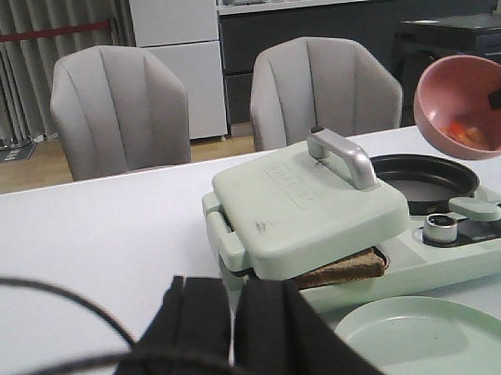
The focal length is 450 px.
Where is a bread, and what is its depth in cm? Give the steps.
Location: (365, 264)
Edges: (298, 276), (384, 260)
Apparent size = sqrt((384 - 298)**2 + (276 - 260)**2) = 87 px
Actual size ~ 8.4 cm
Depth = focal length * actual size / apparent size = 450 * 8.4 / 87 = 43.4 cm
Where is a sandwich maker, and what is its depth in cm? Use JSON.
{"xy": [289, 212], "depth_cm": 47.6}
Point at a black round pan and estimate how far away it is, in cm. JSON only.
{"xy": [429, 180], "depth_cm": 65.3}
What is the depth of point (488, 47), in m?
1.951
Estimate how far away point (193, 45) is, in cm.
323.2
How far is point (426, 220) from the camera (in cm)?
50.1
